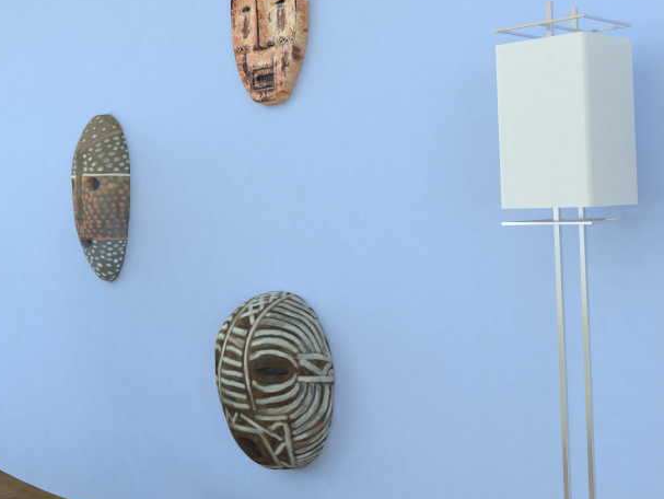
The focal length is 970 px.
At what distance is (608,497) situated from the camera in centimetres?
199

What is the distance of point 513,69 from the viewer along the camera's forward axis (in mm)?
1772

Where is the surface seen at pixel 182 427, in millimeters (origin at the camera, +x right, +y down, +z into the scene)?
(-445, 526, 2884)

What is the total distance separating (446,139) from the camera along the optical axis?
218 centimetres

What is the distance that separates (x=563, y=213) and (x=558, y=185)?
11.4 inches

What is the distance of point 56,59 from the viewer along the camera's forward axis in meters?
3.24

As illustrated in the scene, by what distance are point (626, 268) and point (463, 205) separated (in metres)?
0.39

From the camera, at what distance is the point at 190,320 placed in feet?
9.28

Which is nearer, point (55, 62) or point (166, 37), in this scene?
point (166, 37)

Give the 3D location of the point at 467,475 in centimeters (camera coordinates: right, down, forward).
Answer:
(30, 50, 221)

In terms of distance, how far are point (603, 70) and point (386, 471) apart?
1.11m

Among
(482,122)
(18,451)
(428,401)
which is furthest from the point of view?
(18,451)

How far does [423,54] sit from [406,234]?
416 mm

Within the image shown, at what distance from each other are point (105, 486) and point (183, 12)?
1.55 m

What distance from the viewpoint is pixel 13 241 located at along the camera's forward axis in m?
3.50

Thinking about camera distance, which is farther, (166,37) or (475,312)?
(166,37)

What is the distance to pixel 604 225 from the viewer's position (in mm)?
1949

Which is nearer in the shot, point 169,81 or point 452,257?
point 452,257

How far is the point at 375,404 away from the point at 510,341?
1.37 feet

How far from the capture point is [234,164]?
2.66 metres

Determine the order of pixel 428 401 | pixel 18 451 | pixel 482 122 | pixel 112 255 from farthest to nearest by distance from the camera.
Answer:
pixel 18 451 > pixel 112 255 > pixel 428 401 > pixel 482 122

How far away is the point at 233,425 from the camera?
2.49m

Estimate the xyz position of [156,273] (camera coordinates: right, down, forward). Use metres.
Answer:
(-0.53, 0.07, 2.92)
